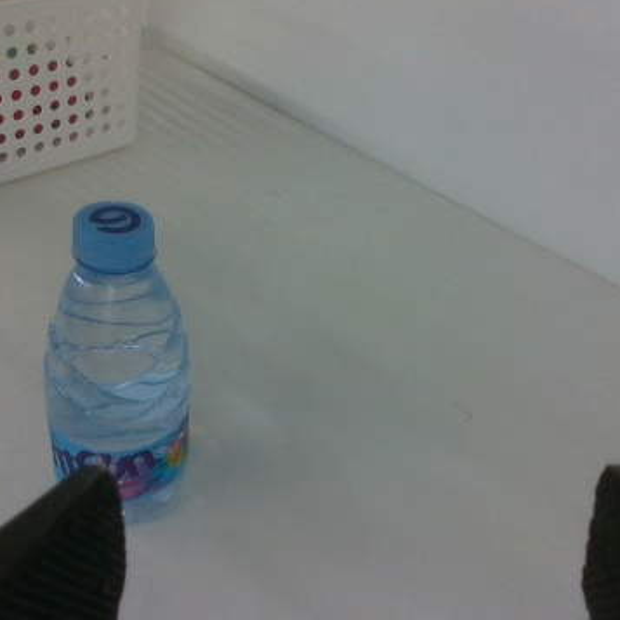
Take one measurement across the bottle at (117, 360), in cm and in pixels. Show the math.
Physical span ≈ 6.0 cm
Endpoints: (46, 360), (190, 360)
Span in pixels = 190 - 46 = 144 px
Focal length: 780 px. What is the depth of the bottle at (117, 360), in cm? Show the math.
Depth = focal length * physical span / span in pixels = 780 * 6.0 / 144 = 32.5 cm
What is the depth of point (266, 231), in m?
0.626
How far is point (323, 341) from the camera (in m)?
0.532
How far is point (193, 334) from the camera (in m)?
0.522
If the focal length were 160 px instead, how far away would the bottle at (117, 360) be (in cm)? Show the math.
Depth = focal length * physical span / span in pixels = 160 * 6.0 / 144 = 6.7 cm
